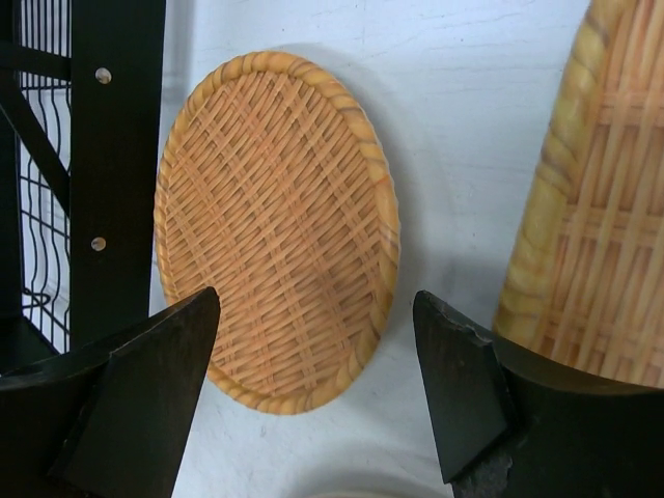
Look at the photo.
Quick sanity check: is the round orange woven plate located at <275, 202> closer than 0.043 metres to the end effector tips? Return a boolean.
false
